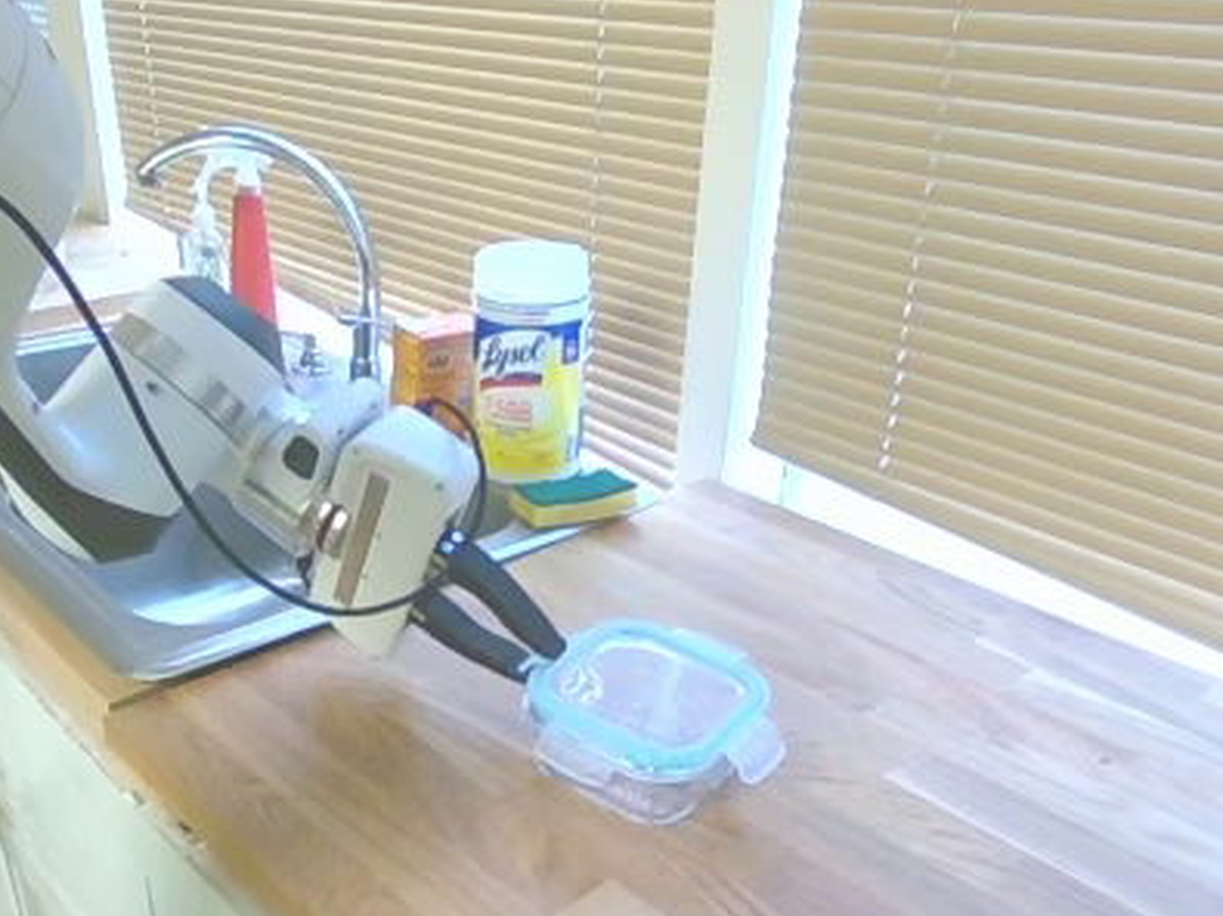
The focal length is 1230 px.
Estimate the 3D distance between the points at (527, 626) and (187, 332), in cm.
26.3
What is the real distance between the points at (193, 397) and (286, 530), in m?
0.118
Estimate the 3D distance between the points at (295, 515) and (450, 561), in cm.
10.3
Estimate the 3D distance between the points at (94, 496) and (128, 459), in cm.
2.8
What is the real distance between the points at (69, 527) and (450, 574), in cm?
22.7
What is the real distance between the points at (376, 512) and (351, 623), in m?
0.117
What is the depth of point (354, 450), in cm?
72.4
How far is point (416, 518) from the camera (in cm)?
74.0
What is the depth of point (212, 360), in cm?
69.4
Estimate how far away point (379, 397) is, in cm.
75.4
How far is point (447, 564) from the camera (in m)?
0.762
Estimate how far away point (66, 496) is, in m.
0.670
